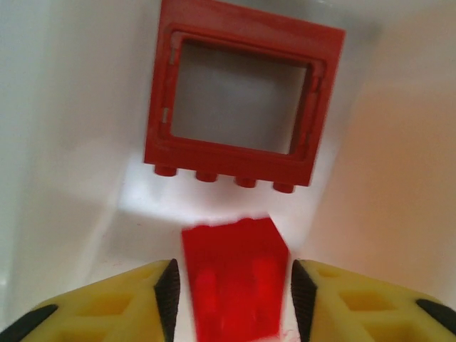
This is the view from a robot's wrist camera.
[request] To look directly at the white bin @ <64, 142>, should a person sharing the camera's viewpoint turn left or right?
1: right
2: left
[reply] 2
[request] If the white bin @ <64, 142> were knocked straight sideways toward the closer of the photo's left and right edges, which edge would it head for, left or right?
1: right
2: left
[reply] 2
